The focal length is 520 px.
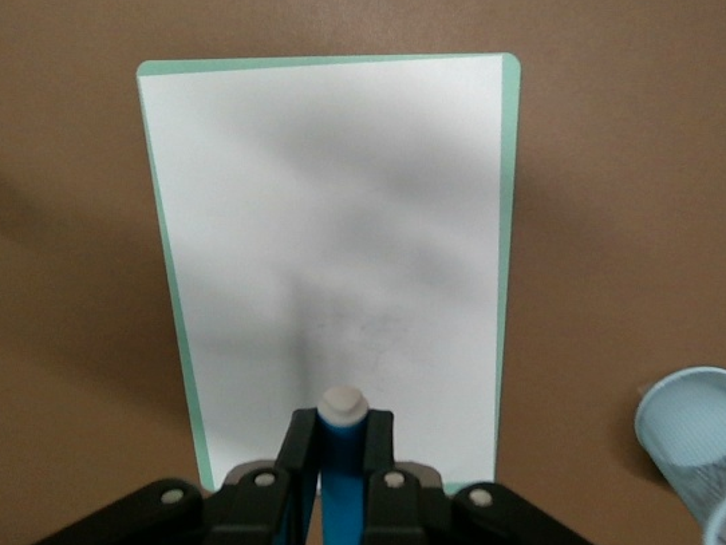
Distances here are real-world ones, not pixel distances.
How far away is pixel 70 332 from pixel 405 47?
29.4 cm

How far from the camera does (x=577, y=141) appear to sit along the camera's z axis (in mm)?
301

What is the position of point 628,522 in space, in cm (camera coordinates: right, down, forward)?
(20.5, 19.3, 39.5)

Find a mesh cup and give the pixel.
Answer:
(725, 447)

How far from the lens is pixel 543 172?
0.31 meters

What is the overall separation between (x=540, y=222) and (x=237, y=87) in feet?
0.66

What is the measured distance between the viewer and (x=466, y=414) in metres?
0.37

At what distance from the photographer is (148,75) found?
0.991 ft

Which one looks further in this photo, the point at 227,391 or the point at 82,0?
the point at 227,391

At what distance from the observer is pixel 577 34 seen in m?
0.28

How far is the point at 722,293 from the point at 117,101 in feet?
1.31

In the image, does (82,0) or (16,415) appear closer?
(82,0)

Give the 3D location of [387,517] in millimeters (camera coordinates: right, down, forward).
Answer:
(5, 49, 105)

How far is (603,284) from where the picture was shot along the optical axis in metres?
0.33

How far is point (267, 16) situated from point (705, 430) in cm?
35.1

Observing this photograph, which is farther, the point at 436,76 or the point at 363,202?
the point at 363,202

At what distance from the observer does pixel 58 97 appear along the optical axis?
311mm

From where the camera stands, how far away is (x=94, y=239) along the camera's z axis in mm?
341
